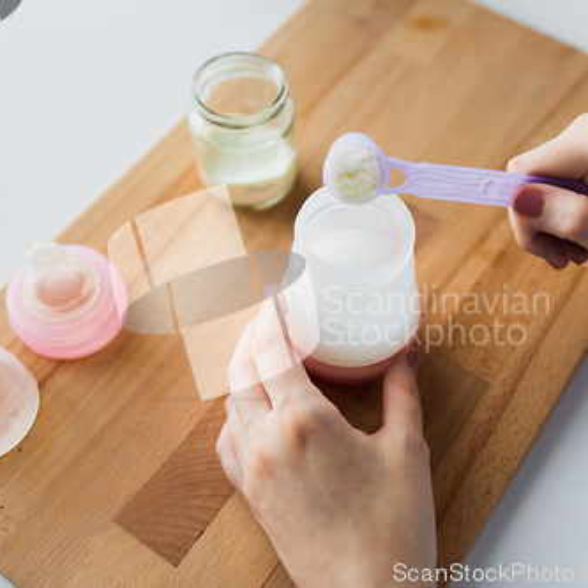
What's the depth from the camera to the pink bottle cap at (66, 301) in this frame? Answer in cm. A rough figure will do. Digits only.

51

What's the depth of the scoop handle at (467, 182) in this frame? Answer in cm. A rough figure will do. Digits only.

45

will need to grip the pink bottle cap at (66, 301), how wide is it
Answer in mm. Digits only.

58

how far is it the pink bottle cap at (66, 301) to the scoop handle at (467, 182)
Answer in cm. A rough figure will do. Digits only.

20

